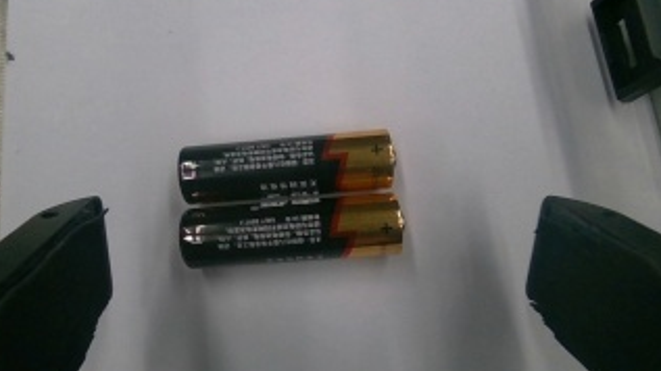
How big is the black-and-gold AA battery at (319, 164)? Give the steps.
Physical size ≈ 4.9 cm
Endpoints: (179, 177), (395, 158)
Size in the image = sqrt((395 - 179)^2 + (177 - 158)^2) = 217 px
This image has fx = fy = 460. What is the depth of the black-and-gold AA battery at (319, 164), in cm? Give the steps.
Depth = focal length * physical size / size in the image = 460 * 4.9 / 217 = 10.4 cm
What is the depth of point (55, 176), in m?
0.121
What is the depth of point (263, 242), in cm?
10.0
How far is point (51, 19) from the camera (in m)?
0.131
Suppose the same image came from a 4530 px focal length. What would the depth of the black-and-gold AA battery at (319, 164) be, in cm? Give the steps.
Depth = focal length * physical size / size in the image = 4530 * 4.9 / 217 = 102.3 cm
